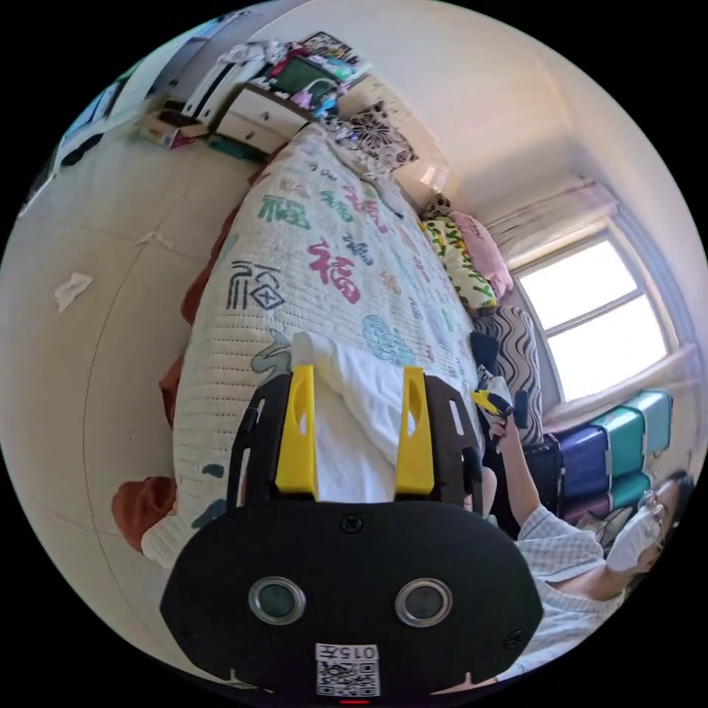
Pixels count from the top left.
**Is the separation between the spot at x=246, y=265 and the camera under 0.46m? True or false?**
True

**I'd like the distance from the camera to the spot at x=283, y=254. Answer in m. Leave out the unit.**
0.270

**Looking at this photo, what's the depth of the spot at x=466, y=293 in m? Leave out the unit.**
1.482

**Distance, the spot at x=283, y=254 to the spot at x=479, y=220 in m? Leave out the unit.**
2.778

**How far from the spot at x=439, y=526 is the spot at x=394, y=355 in m? Leave out the unit.**
0.370

**Estimate the distance between the camera and the spot at x=439, y=526. Answer in m. Leave out the unit.**
0.043

**What's farther from the viewpoint: the spot at x=528, y=301 or the spot at x=479, y=220?**
spot at x=479, y=220

**From this vantage point, how far off is the spot at x=394, y=355 in m? Leave out the unit.**
0.405

